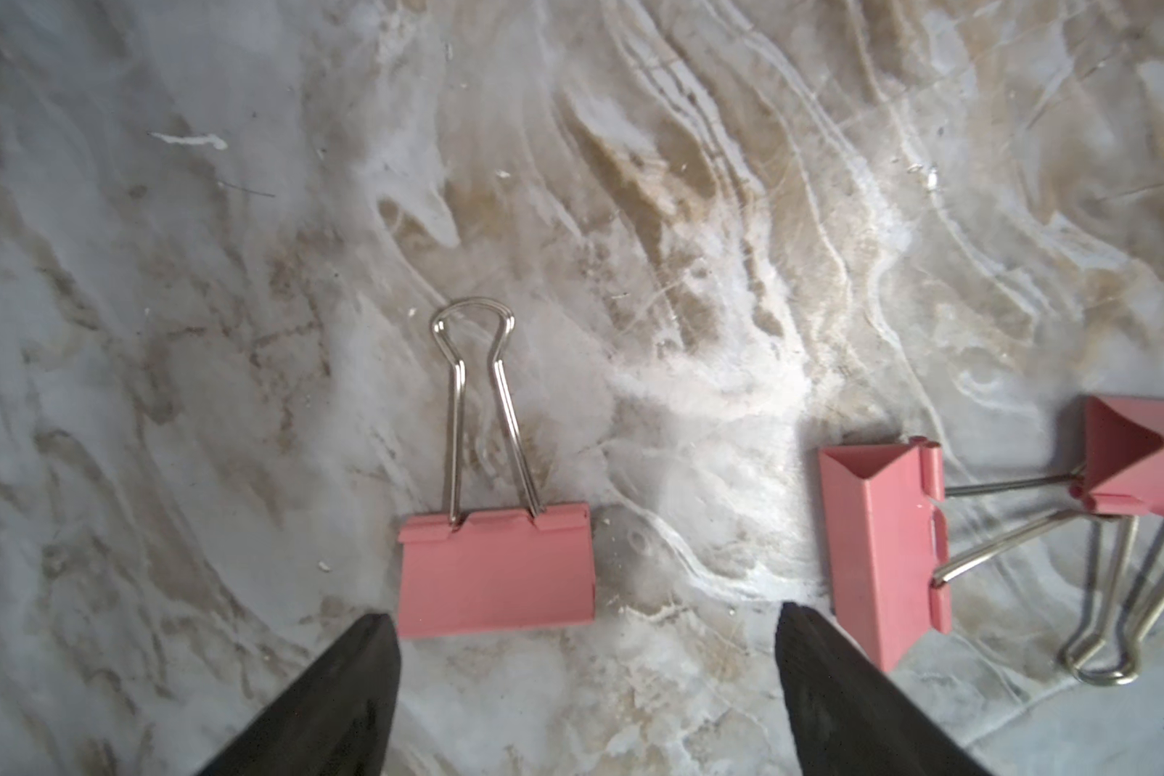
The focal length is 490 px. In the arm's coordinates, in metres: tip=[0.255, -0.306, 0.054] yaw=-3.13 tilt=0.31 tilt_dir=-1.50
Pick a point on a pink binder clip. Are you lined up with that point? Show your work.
Pink binder clip: at (497, 568)
Spot straight below the gripper: (590, 541)
Gap right in the picture ≈ -0.024 m
Gap up in the picture ≈ -0.005 m
Picture right, in the arm's axes = (cos(yaw), sin(yaw)) = (cos(-3.13), sin(-3.13)) = (-1.000, -0.012)
Picture up, in the arm's axes = (-sin(yaw), cos(yaw)) = (0.012, -1.000)
Move = gap right × picture right + gap up × picture up = -0.024 × (-1.000, -0.012) + (-0.005) × (0.012, -1.000) = (0.024, 0.005) m
Target = tip + move = (0.255, -0.306) + (0.024, 0.005) = (0.279, -0.301) m
Distance to move = √(0.024² + 0.005²) = 0.025 m
Lined up (within 0.02 m)? 0.025 ≥ 0.02, so no
